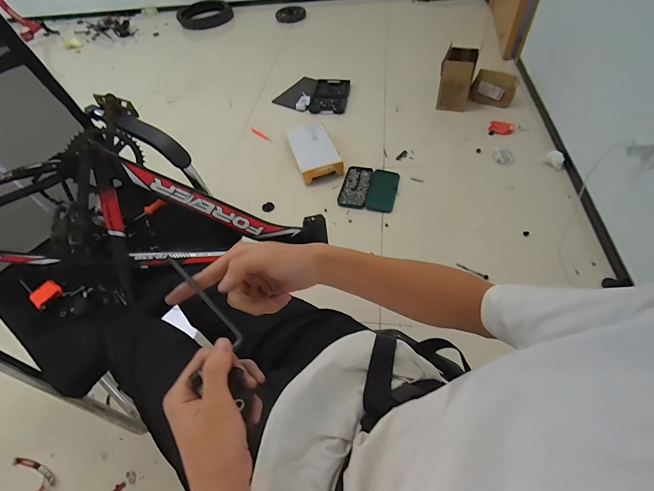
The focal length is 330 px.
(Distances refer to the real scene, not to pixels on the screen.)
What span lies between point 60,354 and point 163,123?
1771 mm

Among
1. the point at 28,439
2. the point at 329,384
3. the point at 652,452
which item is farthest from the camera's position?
the point at 28,439

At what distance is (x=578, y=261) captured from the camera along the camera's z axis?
1.154 m

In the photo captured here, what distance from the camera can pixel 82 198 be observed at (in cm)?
62.0

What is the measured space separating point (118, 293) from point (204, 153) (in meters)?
1.267

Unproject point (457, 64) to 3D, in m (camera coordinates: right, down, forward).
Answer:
(0.586, -0.811, 1.487)

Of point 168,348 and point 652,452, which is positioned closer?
point 652,452

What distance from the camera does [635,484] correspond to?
0.177 metres

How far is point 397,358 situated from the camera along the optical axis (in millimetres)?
470

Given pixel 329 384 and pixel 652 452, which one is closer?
pixel 652 452

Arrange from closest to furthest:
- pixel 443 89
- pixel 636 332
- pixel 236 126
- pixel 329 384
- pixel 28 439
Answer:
pixel 636 332
pixel 329 384
pixel 28 439
pixel 443 89
pixel 236 126

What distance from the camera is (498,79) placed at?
1.672 m

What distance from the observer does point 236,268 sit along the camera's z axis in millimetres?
319

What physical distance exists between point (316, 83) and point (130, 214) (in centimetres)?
151.3

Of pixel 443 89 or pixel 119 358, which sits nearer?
pixel 119 358

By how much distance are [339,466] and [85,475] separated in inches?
38.16

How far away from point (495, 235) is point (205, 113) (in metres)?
1.773

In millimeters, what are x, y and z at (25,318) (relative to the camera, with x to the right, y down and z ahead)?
(-644, 156, 709)

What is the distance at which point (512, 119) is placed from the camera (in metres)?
1.697

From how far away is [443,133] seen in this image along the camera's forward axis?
1.641 metres

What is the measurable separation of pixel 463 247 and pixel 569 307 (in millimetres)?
1027

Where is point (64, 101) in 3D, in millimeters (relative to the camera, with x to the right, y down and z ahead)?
(-654, -357, 826)

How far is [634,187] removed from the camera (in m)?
1.153
